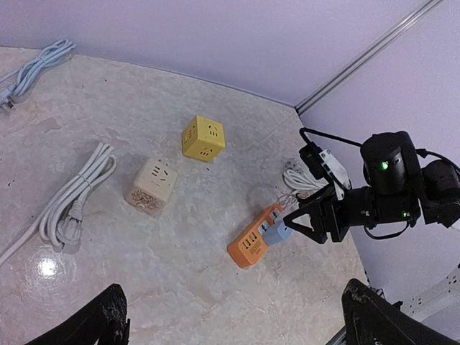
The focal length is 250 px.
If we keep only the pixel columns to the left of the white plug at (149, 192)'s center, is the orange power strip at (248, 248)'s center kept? no
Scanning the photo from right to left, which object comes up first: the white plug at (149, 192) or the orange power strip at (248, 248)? the orange power strip
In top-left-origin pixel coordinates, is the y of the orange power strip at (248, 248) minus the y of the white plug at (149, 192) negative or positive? positive
